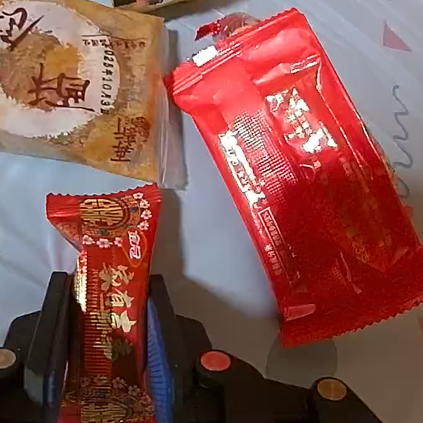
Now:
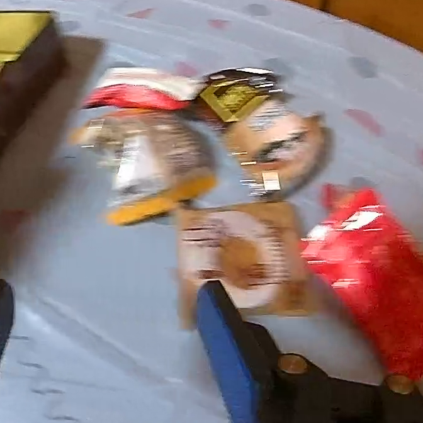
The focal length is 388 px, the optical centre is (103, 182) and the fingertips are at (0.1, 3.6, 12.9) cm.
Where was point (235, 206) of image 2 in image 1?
[59, 0]
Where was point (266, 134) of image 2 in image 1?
out of view
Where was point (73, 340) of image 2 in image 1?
out of view
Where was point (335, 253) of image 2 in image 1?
[218, 89]
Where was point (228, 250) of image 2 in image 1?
[22, 50]
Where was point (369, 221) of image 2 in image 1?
[288, 52]
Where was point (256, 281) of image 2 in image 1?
[60, 100]
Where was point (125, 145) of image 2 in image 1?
out of view
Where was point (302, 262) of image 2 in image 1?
[159, 95]
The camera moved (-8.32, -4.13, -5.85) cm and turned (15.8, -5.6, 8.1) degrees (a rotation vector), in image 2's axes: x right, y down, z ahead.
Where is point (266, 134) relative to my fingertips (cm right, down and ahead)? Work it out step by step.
In image 1: out of view, so can't triangulate
Estimated depth: about 23.5 cm
Right of the camera: about 10.6 cm
Down from the camera: about -3.2 cm
Offset = (right, down, depth) - fingertips = (10.6, -3.2, 23.5) - (0.1, 3.6, 12.9) = (10.5, -6.8, 10.6) cm
Between the fingers? no
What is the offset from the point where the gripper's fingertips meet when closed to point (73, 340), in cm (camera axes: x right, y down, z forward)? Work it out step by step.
In image 1: out of view, so can't triangulate
Estimated depth: about 19.6 cm
Right of the camera: about -1.6 cm
Down from the camera: about 8.5 cm
Offset = (right, down, depth) - fingertips = (-1.6, 8.5, 19.6) - (0.1, 3.6, 12.9) = (-1.7, 4.9, 6.7) cm
Between the fingers? no
